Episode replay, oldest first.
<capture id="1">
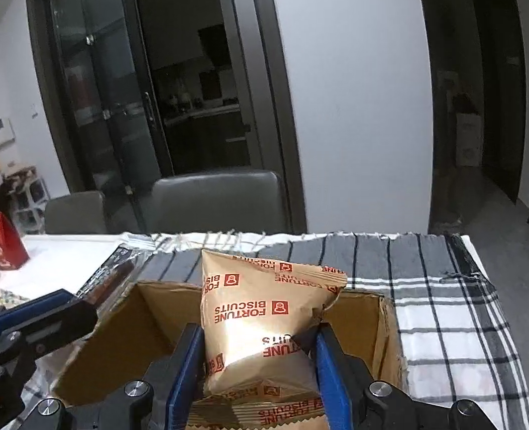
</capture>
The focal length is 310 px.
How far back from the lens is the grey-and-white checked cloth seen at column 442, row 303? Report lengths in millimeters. 370 millimetres
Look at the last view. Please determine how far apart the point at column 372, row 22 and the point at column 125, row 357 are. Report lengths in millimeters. 1281 millimetres
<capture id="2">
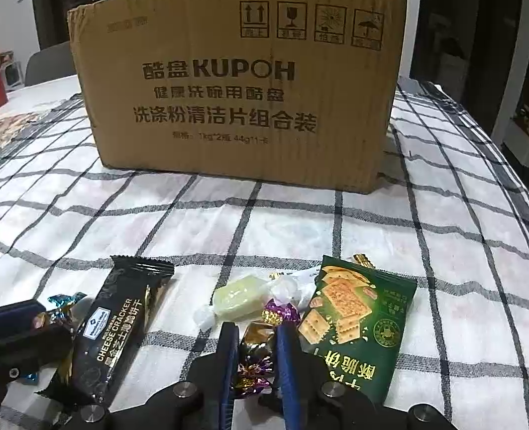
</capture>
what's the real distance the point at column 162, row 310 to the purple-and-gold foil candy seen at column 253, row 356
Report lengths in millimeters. 59 millimetres
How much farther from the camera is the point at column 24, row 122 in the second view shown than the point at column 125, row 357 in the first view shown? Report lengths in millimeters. 181 millimetres
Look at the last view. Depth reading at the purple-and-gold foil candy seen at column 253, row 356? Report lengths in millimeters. 112 millimetres
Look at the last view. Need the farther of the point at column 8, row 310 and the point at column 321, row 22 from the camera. the point at column 321, row 22
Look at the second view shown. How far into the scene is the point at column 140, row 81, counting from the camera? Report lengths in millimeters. 189 millimetres
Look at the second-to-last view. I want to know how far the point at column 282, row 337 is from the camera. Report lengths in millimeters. 95 millimetres
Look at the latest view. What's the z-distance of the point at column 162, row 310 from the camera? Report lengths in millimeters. 145 millimetres
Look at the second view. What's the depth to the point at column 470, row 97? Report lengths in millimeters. 2488 millimetres
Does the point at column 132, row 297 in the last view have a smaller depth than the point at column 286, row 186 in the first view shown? yes
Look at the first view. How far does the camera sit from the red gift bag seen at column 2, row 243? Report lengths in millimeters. 665 millimetres
